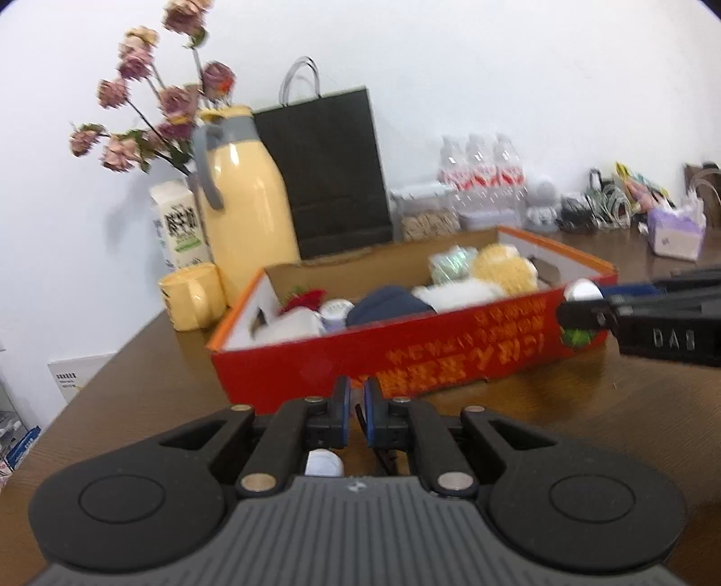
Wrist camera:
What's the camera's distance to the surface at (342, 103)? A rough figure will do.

53 cm

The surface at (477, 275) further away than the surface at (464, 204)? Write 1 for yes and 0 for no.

0

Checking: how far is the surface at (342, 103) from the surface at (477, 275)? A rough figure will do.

43 cm

